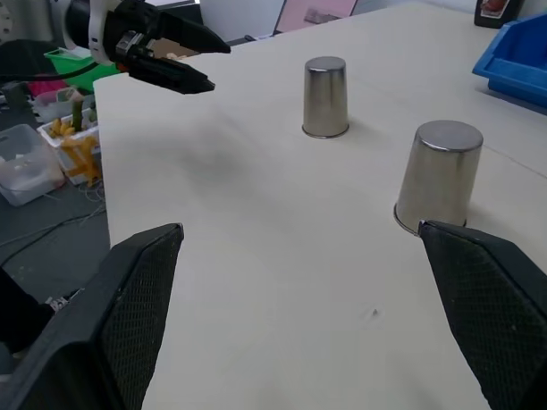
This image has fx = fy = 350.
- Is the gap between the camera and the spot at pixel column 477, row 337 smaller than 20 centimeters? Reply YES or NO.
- YES
